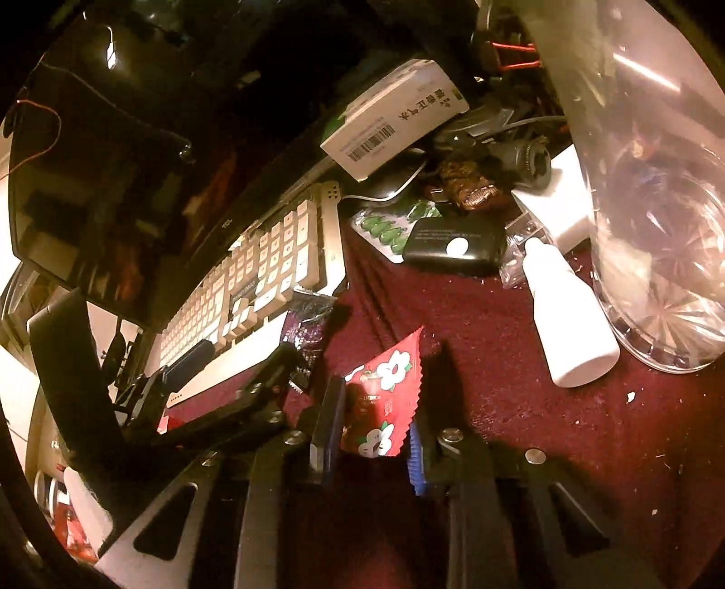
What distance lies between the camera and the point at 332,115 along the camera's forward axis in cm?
20.9

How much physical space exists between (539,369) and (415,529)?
83 millimetres

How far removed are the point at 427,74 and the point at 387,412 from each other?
191 millimetres

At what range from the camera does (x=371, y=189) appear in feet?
0.647

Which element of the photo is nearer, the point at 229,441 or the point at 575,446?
the point at 575,446

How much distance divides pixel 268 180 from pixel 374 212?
0.442 feet

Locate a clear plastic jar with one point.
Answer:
(657, 181)

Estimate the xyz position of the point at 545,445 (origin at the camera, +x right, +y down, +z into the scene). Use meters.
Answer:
(0.062, 0.047, 0.075)

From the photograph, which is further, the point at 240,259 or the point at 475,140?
the point at 240,259

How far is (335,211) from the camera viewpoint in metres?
0.233

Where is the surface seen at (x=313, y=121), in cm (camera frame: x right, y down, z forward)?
(-5.3, -18.0, 21.6)

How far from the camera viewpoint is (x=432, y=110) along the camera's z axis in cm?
14.4

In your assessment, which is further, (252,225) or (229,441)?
(252,225)

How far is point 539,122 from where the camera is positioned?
0.278ft

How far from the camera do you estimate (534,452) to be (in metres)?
0.066

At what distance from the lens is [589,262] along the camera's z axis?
0.303ft

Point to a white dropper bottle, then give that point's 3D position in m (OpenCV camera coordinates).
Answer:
[567,317], at (0.065, 0.002, 0.074)

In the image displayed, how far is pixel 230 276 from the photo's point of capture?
0.289 m

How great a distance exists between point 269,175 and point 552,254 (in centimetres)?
27.3
